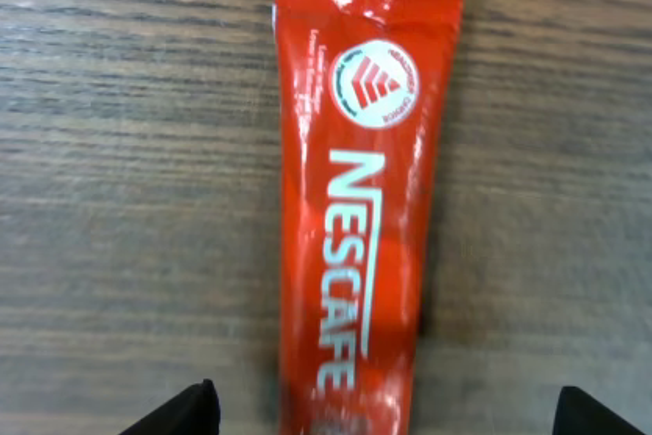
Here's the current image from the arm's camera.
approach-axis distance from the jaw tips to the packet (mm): 22
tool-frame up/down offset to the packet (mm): up by 69
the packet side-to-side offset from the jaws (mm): left by 3
